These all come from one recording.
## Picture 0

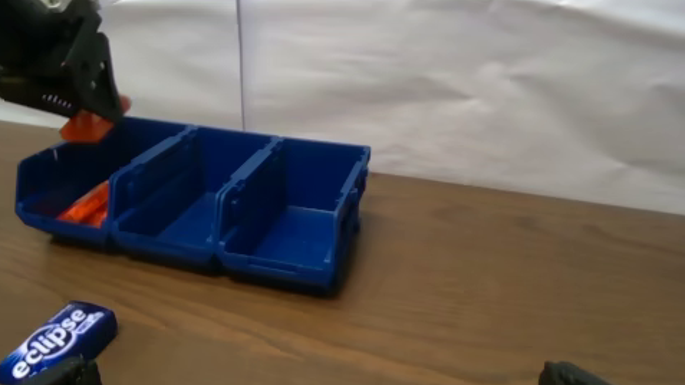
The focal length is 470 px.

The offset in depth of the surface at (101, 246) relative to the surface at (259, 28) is -15.2 cm.
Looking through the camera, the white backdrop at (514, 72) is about 55.5 cm away.
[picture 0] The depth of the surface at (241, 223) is 39.9 cm.
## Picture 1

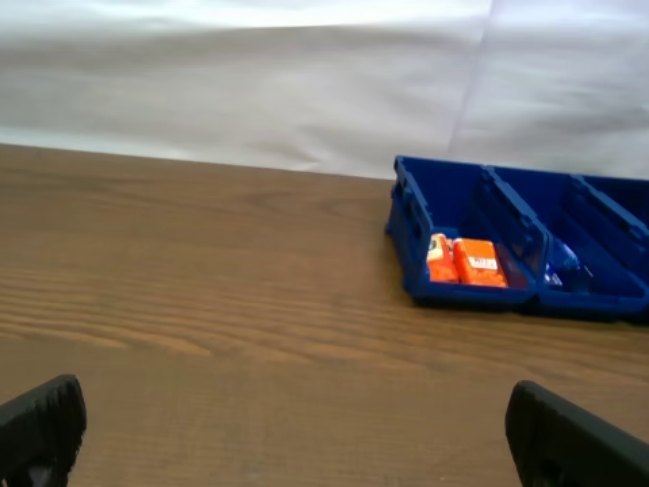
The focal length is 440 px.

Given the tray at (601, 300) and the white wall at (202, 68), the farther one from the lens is the white wall.
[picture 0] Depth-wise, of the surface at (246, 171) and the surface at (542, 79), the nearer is the surface at (246, 171).
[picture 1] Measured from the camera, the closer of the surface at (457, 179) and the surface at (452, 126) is the surface at (457, 179).
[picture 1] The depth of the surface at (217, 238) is 43.5 cm.
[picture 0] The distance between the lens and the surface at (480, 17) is 52.0 cm.
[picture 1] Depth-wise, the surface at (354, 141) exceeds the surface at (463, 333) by 20.8 cm.
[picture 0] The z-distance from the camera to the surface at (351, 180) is 40.3 cm.
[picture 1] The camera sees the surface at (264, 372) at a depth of 30.3 cm.
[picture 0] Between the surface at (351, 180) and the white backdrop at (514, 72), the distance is 27.4 cm.
